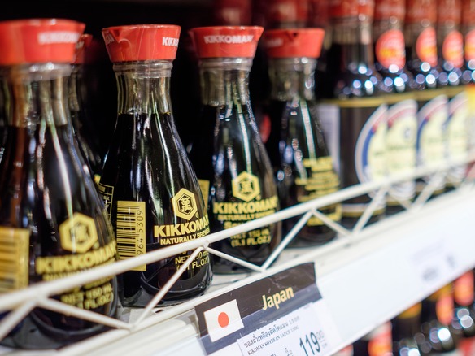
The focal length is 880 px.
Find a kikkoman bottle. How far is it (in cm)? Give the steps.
Pixel: (45, 187)
Edges: (30, 21), (57, 345)
Size in pixels = sqrt((57 - 30)^2 + (345 - 21)^2) = 325 px
Physical size: about 13.8 cm
Distance from the camera = focal length * physical size / size in pixels = 880 * 13.8 / 325 = 37.4 cm
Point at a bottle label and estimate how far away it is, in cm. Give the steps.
Pixel: (356, 143)
Edges: (352, 99), (360, 214)
Size in pixels = sqrt((360 - 352)^2 + (214 - 99)^2) = 115 px
Physical size: about 7.3 cm
Distance from the camera = focal length * physical size / size in pixels = 880 * 7.3 / 115 = 55.9 cm
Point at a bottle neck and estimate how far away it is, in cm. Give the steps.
Pixel: (39, 94)
Edges: (37, 126), (38, 64)
Size in pixels = sqrt((38 - 37)^2 + (126 - 64)^2) = 62 px
Physical size: about 2.6 cm
Distance from the camera = focal length * physical size / size in pixels = 880 * 2.6 / 62 = 36.9 cm
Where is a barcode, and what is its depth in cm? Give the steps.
Pixel: (131, 230)
Edges: (130, 201), (132, 270)
Size in pixels = sqrt((132 - 130)^2 + (270 - 201)^2) = 69 px
Physical size: about 3.3 cm
Distance from the camera = focal length * physical size / size in pixels = 880 * 3.3 / 69 = 42.1 cm
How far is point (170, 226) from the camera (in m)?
0.419
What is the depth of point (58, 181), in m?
0.374
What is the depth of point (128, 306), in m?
0.423
